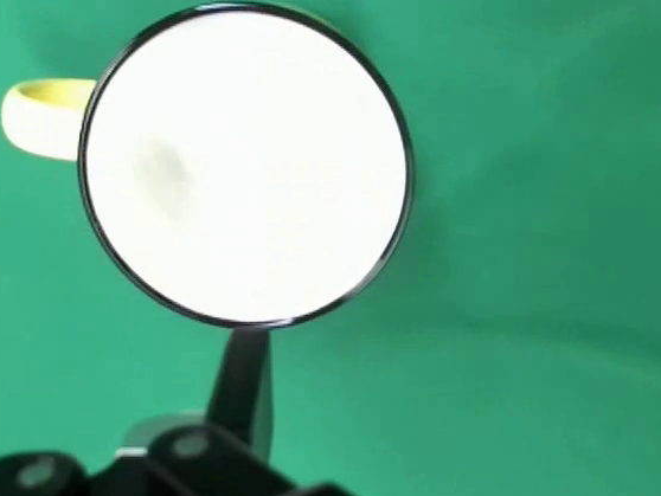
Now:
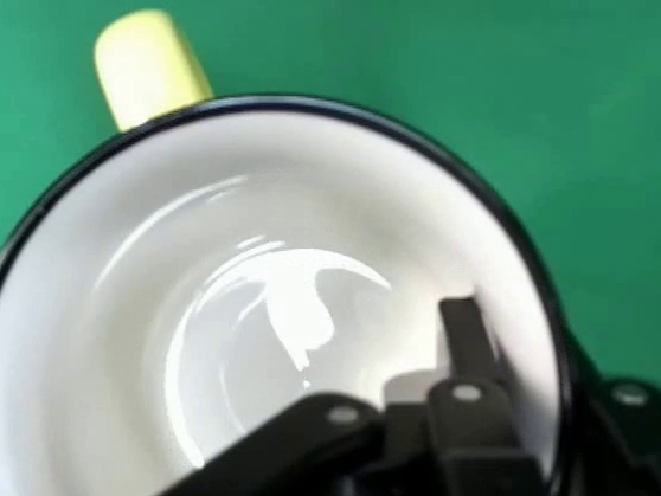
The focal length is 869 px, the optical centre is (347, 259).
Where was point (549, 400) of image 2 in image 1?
moved
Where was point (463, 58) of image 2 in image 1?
[418, 52]
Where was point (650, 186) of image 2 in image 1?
[582, 151]
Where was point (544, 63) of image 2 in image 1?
[484, 53]
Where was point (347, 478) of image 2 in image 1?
on the gripper
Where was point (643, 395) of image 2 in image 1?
on the gripper
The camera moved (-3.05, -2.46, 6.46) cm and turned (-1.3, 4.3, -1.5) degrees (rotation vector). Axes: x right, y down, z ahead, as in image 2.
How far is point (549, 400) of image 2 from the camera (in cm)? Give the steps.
Same point in image 1: it moved, so can't triangulate
Depth ≈ 14.3 cm
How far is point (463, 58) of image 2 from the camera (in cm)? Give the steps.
Same point in image 1: (418, 52)
Lens distortion: small
Without the rotation = (418, 52) rotated by (1.3, -4.3, 1.5) degrees = (359, 33)
Shift in x = 359 - 463 = -104 px
Pixels from centre = 359 - 347 = 12 px
Depth = (focal length * move right - pixels from centre * move ahead) / shift = (869 * (-3.05) - 12 * 6.46) / (-104) = (-2650.45 - 77.52) / (-104) = -2727.97 / (-104) = 26.2 cm
